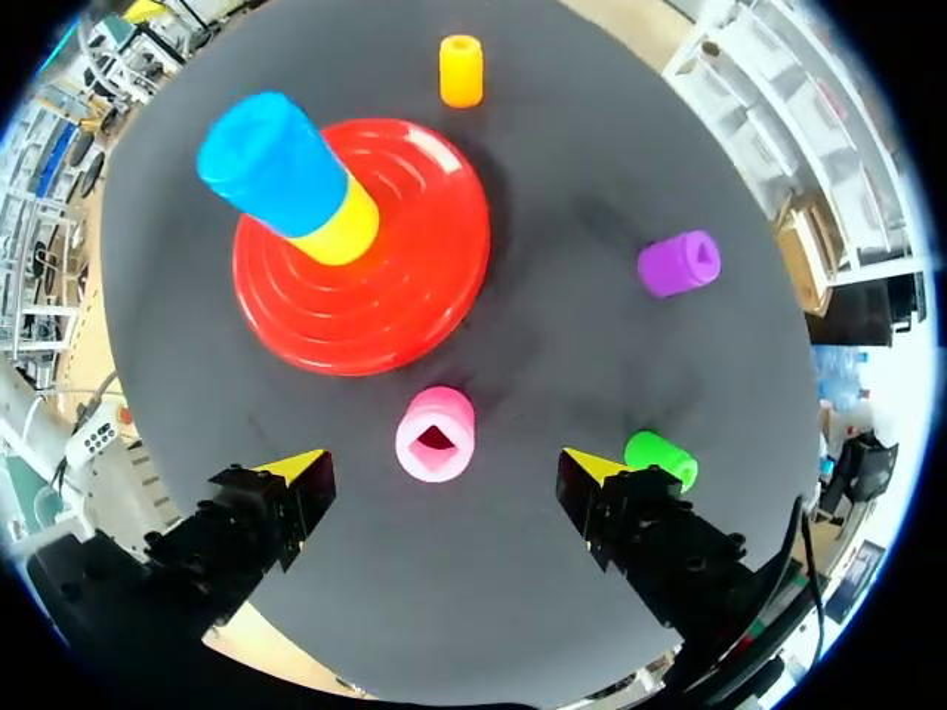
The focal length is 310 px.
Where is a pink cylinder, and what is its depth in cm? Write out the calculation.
Location: (441, 407)
Opposite edges: (397, 434), (474, 434)
Span in the image = 474 − 397 = 77 px
Actual span ≈ 3.3 cm
Depth = focal length × actual span ÷ span in the image = 310 × 3.3 ÷ 77 = 13.3 cm
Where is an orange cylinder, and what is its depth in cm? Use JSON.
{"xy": [462, 89], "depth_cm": 16.6}
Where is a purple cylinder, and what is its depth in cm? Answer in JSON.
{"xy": [678, 265], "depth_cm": 14.1}
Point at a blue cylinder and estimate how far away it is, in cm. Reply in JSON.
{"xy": [264, 159], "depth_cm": 6.9}
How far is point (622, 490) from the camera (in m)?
0.066
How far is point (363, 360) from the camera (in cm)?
16.3
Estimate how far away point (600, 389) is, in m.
0.182
